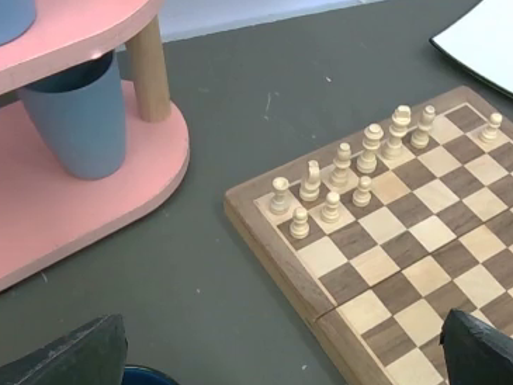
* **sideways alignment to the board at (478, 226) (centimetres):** right 17
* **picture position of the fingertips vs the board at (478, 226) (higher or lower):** lower
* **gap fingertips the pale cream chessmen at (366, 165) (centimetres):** 36
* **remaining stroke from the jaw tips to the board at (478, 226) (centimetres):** 24
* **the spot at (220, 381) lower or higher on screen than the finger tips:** lower
